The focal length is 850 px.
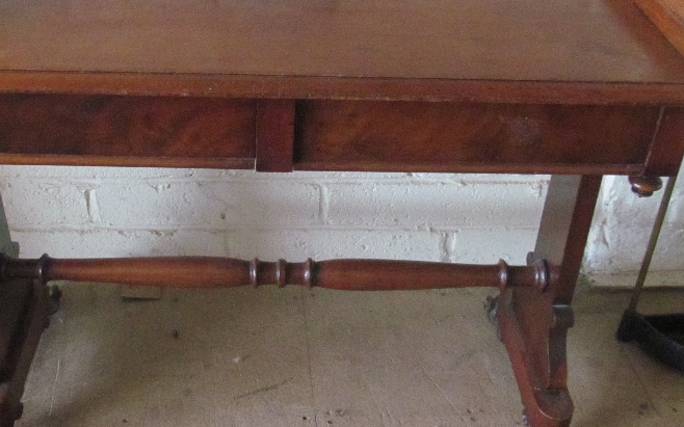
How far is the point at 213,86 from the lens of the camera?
1.06m

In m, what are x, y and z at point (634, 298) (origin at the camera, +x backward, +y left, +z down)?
(-1.97, -0.65, 0.19)

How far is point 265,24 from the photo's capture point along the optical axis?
1205 mm

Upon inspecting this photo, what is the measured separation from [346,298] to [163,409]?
1.81 ft

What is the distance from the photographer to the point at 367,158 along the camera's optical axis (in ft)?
3.96

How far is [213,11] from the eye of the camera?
123cm

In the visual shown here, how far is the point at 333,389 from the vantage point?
1.86 m

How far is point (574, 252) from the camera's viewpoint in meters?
1.65

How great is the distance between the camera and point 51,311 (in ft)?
6.50

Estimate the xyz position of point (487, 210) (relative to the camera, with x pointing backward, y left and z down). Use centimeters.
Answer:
(-204, -34, -1)

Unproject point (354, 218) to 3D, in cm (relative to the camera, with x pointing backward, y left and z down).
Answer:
(-202, -3, 1)

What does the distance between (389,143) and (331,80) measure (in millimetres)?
159

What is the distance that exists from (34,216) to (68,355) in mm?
334

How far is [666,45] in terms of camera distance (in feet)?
4.01

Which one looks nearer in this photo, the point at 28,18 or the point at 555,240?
the point at 28,18

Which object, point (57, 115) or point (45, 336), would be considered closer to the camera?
point (57, 115)

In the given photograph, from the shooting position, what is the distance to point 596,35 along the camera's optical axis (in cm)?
124

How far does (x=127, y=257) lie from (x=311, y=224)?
0.44 meters

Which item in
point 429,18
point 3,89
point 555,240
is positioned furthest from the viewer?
point 555,240

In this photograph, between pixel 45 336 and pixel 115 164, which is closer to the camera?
pixel 115 164

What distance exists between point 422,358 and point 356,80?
1022 millimetres

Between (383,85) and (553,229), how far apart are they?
2.44 feet

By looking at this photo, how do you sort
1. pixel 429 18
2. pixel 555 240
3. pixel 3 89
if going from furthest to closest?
pixel 555 240 > pixel 429 18 > pixel 3 89
